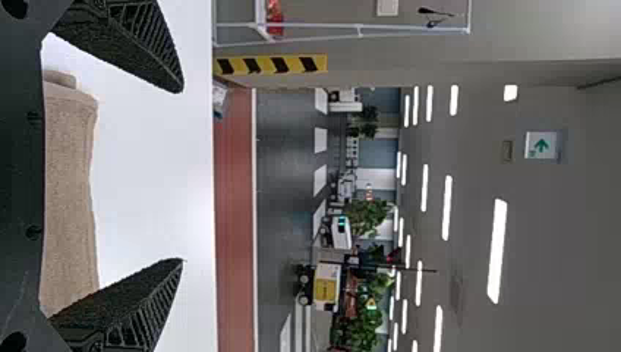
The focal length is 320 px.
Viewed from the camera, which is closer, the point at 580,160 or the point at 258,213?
the point at 580,160

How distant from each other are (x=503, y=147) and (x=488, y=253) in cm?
140.2

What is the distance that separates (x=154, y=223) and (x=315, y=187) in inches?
258.99

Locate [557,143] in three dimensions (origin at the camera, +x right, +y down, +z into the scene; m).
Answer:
(2.059, -0.264, 2.622)

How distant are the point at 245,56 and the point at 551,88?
2.714 metres

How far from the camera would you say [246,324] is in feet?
10.680

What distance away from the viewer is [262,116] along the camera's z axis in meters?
3.522

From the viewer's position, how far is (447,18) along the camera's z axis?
1.738 meters

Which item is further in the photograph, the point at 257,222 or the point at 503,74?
the point at 257,222

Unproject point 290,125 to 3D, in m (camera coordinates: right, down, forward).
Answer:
(-0.297, -0.732, 4.729)

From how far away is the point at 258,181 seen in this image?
11.410 feet

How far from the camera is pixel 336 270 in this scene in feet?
17.977

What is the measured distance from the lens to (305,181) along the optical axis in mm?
5902

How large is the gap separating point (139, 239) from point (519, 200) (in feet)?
12.611

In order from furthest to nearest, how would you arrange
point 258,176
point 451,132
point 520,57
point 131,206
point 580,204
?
point 451,132 > point 258,176 > point 580,204 > point 520,57 > point 131,206

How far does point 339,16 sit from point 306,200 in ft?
14.326

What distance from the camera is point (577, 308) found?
2.393m

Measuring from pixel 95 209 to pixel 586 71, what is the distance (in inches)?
102.94

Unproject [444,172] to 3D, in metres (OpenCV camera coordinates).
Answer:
(2.755, -0.048, 6.517)

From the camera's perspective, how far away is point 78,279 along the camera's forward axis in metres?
0.287

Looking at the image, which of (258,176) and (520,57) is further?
(258,176)

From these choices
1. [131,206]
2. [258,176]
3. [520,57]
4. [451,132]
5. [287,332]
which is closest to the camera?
[131,206]

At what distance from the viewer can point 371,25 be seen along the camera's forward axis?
165.4 cm
